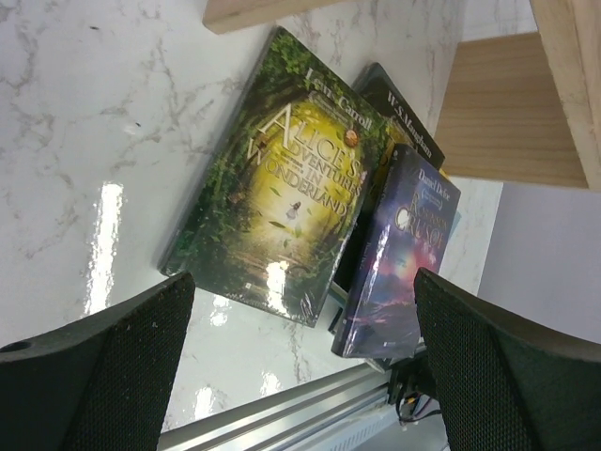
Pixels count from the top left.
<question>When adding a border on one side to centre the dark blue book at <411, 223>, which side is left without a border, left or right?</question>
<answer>left</answer>
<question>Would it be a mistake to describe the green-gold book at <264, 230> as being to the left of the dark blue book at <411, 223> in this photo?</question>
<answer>no</answer>
